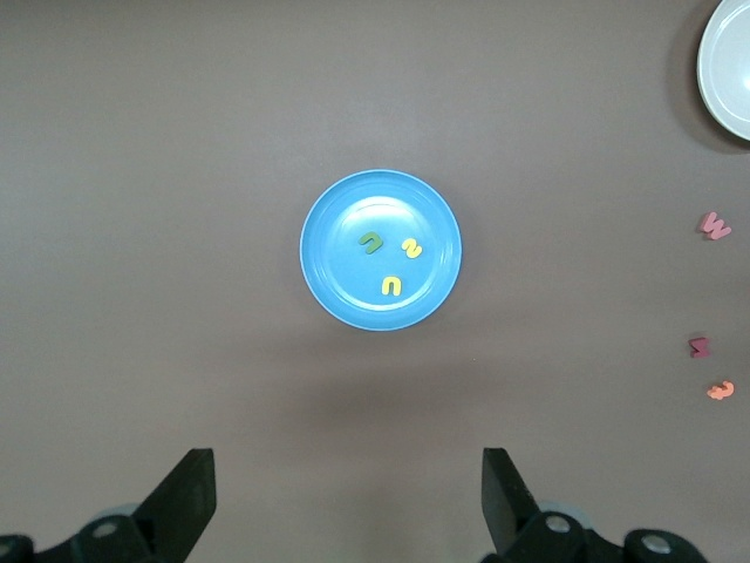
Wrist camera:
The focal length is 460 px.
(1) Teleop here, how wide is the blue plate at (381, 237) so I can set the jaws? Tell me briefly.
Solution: 7.7 inches, roughly.
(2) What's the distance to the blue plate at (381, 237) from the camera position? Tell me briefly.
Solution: Somewhere near 22.5 inches.
